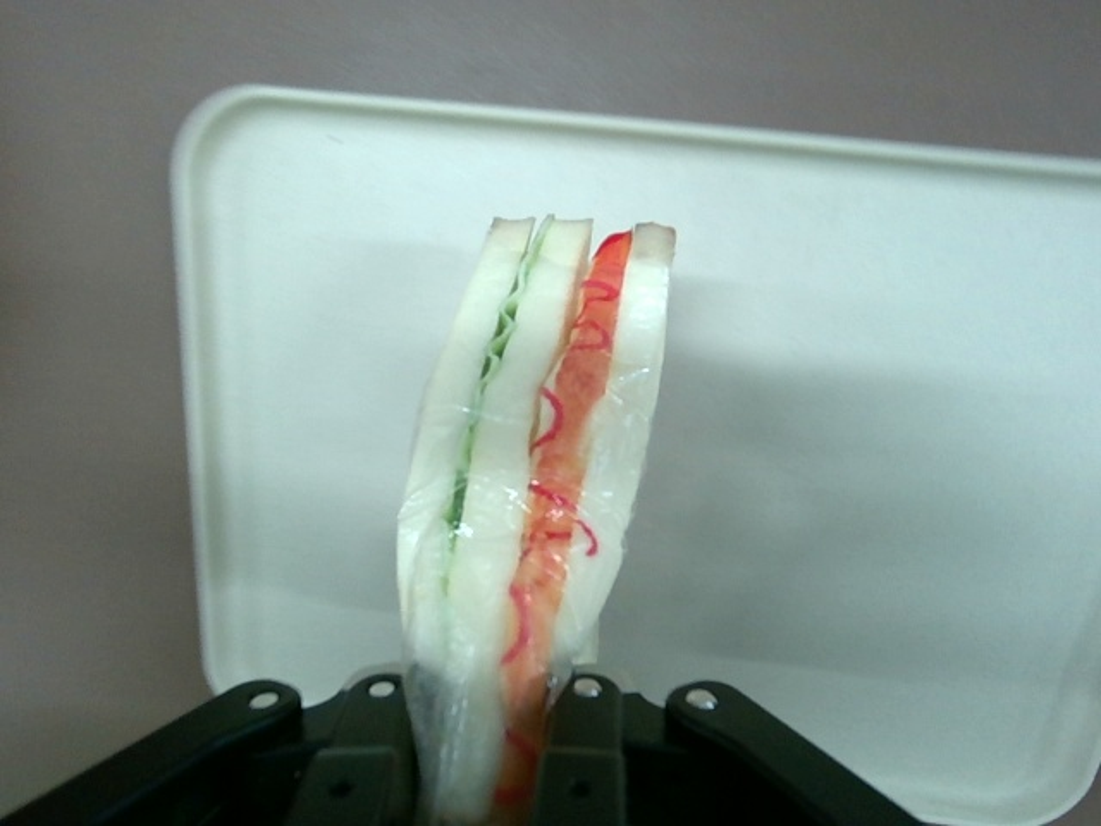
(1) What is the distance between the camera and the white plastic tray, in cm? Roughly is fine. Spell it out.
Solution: twenty-six centimetres
